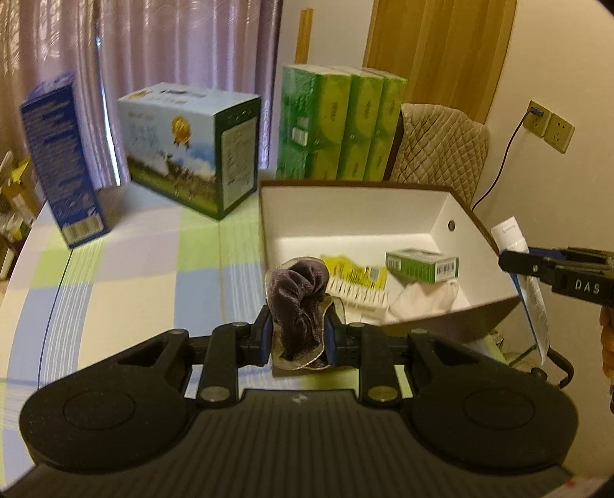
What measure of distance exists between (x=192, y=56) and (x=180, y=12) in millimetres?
246

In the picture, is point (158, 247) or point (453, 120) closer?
point (158, 247)

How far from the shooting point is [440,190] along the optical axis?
1.531 ft

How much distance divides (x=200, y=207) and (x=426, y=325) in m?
0.42

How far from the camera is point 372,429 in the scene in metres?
0.05

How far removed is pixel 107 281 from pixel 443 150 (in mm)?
846

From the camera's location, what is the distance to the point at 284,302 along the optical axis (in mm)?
138

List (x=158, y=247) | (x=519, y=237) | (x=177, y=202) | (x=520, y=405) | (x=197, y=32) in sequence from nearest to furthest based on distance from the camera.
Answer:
1. (x=520, y=405)
2. (x=519, y=237)
3. (x=158, y=247)
4. (x=177, y=202)
5. (x=197, y=32)

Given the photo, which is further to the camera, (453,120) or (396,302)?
(453,120)

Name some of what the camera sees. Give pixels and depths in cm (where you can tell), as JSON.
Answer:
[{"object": "yellow packet", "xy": [357, 276]}, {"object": "white box", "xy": [441, 215], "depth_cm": 49.9}, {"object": "desk", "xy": [115, 276], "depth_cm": 38.5}, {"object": "dark purple fuzzy cloth", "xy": [297, 307], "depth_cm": 13.9}, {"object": "small green box", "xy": [422, 264], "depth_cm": 36.8}]

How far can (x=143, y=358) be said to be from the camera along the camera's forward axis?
78 millimetres

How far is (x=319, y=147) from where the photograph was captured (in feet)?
1.53

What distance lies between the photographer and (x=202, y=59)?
1.08m

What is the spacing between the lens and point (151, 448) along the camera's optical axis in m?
0.04

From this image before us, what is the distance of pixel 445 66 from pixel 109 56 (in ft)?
4.33

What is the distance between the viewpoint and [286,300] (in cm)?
13.8

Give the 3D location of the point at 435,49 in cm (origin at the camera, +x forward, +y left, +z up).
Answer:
(54.1, -34.3, 49.2)

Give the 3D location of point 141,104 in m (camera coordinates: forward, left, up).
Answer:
(0.413, 0.285, 0.250)
